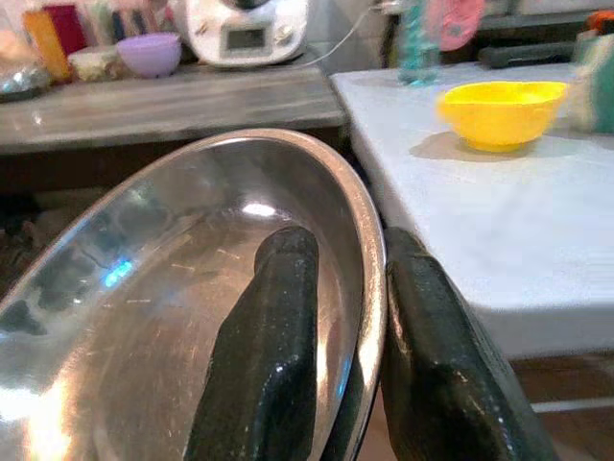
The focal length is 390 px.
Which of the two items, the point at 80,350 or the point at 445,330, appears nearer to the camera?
the point at 445,330

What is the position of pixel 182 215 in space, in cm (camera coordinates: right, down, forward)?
(-6.0, -0.5, 18.8)

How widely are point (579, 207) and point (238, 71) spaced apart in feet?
2.507

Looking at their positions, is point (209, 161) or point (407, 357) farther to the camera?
point (209, 161)

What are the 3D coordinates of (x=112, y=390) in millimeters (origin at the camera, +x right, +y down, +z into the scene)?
(-77, 65, 154)

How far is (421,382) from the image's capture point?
2.38 inches

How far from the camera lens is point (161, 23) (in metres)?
1.007

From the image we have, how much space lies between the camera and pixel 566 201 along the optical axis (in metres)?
0.303

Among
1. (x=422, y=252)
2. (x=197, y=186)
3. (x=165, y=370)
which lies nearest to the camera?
(x=422, y=252)

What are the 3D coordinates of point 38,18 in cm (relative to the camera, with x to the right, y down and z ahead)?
(-57.9, -44.5, 83.8)

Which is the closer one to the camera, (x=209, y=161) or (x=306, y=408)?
(x=306, y=408)

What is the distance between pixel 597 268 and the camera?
0.758ft

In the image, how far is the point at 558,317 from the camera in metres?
0.206

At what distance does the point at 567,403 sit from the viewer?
905mm

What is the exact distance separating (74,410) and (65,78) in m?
0.974

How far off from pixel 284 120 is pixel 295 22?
0.427m

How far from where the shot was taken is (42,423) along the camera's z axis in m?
0.148

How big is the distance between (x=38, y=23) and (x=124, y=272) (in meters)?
0.938

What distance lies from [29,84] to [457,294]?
982 mm

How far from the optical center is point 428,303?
67 mm

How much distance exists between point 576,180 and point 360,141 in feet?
0.808

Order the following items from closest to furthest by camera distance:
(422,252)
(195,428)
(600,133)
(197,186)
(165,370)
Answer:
(195,428), (422,252), (165,370), (197,186), (600,133)

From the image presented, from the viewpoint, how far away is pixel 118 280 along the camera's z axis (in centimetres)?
18.5
